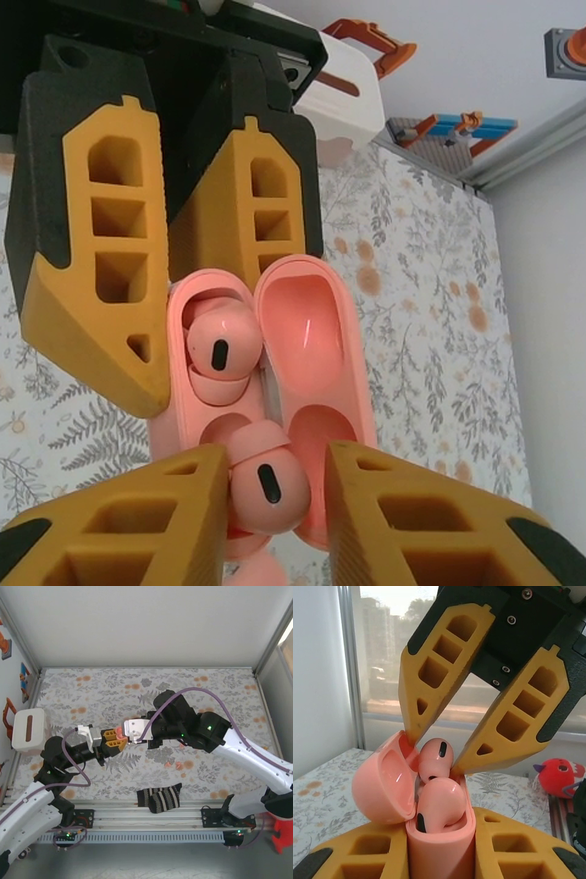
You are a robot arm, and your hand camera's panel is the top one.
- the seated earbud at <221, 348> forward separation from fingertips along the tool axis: 1 cm.
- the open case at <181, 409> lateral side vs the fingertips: Left.
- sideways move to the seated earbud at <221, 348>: 1 cm to the left.
